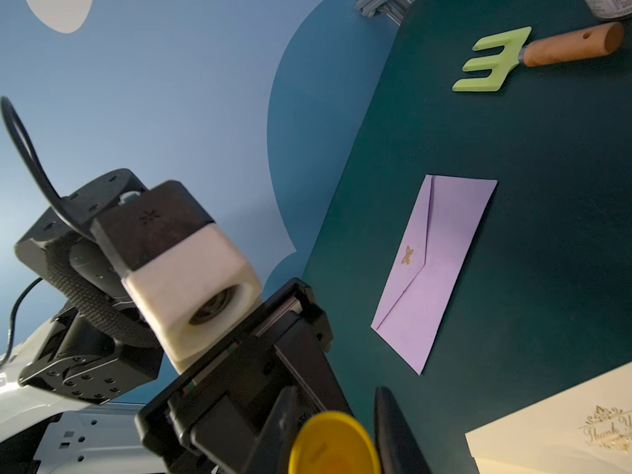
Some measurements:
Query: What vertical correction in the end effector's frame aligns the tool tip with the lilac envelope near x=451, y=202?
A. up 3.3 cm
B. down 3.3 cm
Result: B. down 3.3 cm
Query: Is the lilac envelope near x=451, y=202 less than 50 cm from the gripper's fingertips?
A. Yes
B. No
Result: A. Yes
